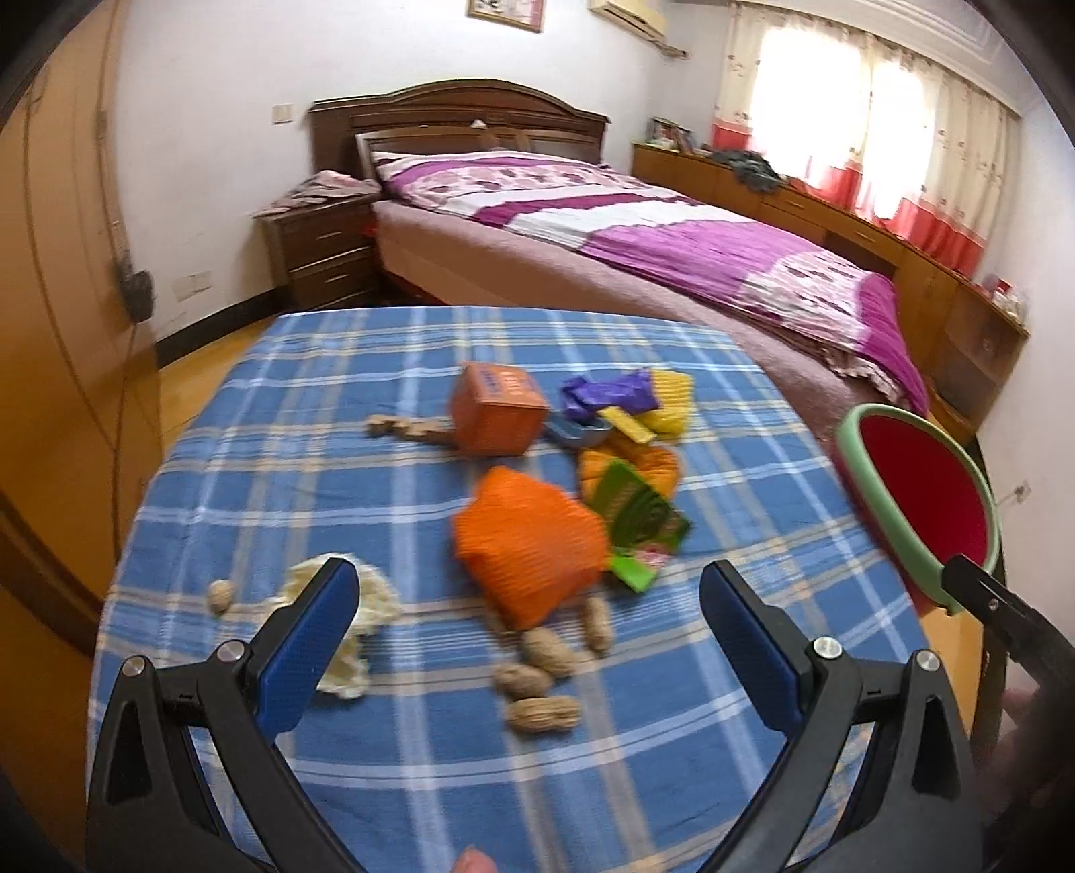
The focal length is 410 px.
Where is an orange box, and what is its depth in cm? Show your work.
Location: (498, 407)
Opposite edges: (450, 406), (546, 416)
Apparent size = √((546 - 450)² + (416 - 406)²) = 97 px
Actual size ≈ 6.4 cm
Distance from the camera = focal length × actual size / apparent size = 410 × 6.4 / 97 = 27.1 cm
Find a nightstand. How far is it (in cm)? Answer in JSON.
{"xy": [322, 252], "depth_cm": 136.3}
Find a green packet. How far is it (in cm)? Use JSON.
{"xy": [647, 528], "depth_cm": 23.2}
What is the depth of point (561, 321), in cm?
44.9
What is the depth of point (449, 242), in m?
1.19
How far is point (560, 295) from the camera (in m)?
0.98
